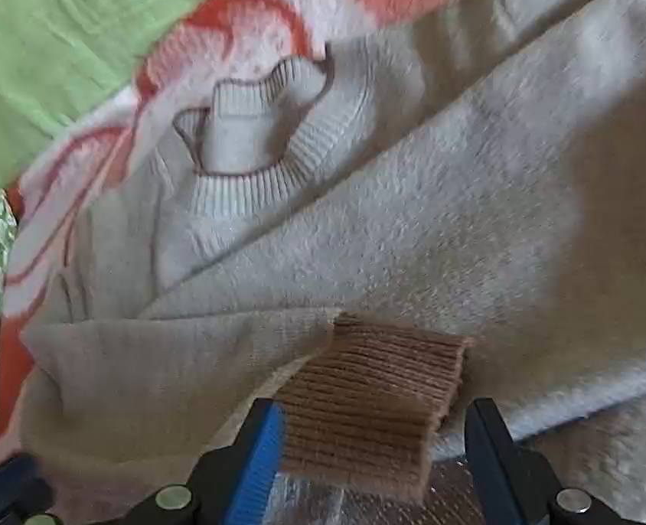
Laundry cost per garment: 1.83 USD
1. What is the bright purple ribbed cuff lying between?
The ribbed cuff is brown, not purple, and it lies between the two gripper fingers.
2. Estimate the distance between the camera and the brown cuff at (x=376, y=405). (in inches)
5.6 in
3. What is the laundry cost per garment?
The laundry cost is 1.83 USD per garment.
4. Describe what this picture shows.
A light greyish-beige sweater with a ribbed neck and a brown ribbed cuff lies crumpled on red, white and green fabric, with two gripper fingers at the bottom edge.
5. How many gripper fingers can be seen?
Two fingers
